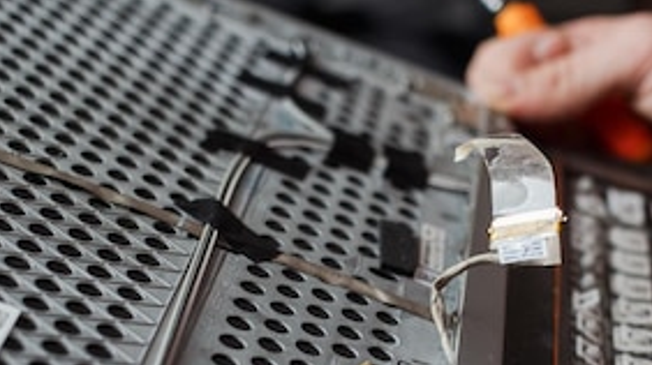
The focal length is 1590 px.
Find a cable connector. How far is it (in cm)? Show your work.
Location: (519, 199)
Endpoints: (498, 135), (542, 264)
Apparent size = √((542 - 498)² + (264 - 135)²) = 136 px
Real size ≈ 4.3 cm
Depth = focal length · real size / apparent size = 1590 · 4.3 / 136 = 50.3 cm
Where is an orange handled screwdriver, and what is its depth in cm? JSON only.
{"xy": [528, 19], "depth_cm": 67.4}
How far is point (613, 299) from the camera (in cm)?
55.0
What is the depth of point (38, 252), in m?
0.45
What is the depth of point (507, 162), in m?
0.51
